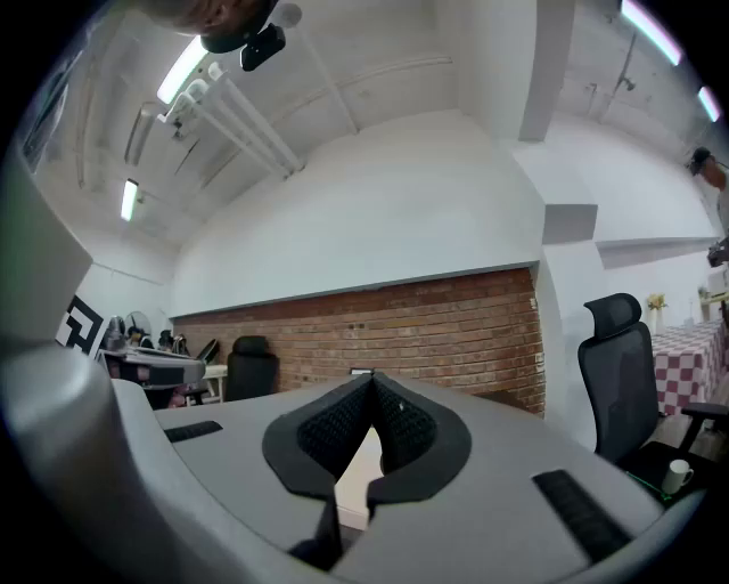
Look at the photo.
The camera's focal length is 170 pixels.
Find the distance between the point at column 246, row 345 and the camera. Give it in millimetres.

~1195 millimeters

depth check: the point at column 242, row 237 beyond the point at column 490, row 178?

yes

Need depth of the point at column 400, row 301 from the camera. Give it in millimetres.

~1011 millimeters

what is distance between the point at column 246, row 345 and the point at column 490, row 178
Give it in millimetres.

~2138 millimeters

